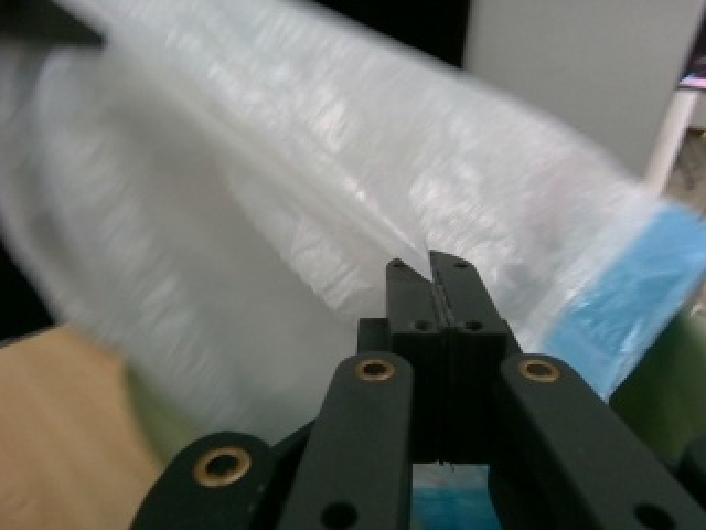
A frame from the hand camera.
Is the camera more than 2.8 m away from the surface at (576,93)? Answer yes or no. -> no
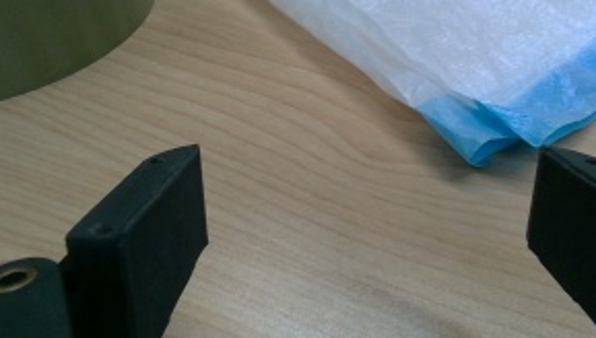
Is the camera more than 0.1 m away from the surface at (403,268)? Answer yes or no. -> yes
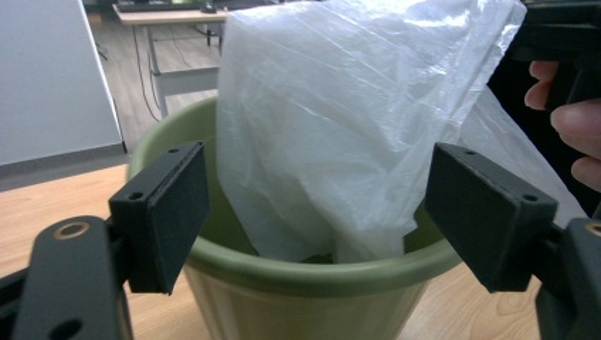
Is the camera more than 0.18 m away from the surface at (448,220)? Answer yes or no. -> no
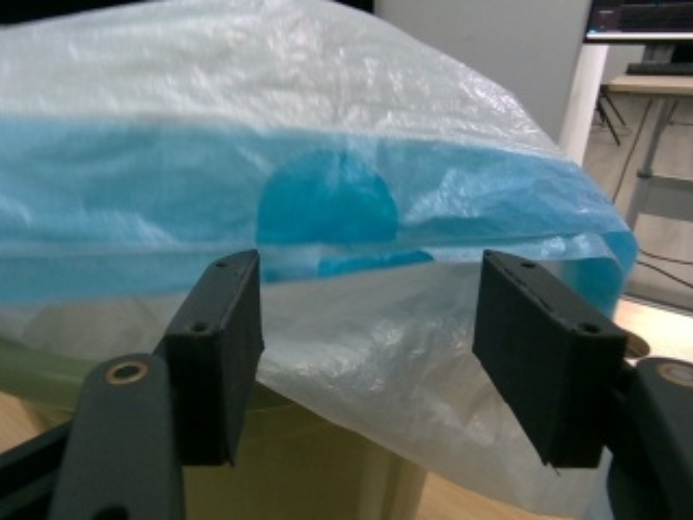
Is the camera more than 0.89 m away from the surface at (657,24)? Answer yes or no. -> yes
